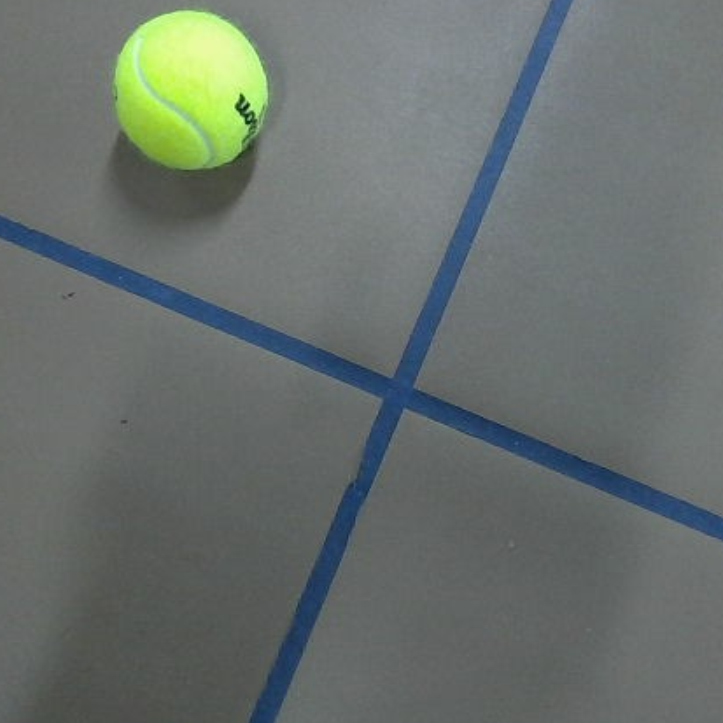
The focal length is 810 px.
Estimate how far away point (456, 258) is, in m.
0.38
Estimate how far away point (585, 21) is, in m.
0.41
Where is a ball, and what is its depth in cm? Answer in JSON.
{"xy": [189, 76], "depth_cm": 33.0}
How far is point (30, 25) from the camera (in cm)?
39.9
